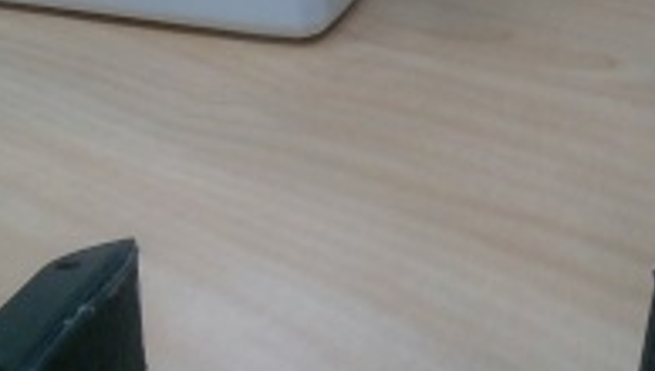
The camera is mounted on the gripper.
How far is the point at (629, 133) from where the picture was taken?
24.4 cm
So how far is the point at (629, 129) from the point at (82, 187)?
18.1 cm
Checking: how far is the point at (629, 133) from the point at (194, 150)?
14.5 cm
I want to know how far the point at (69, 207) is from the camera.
23.3 cm
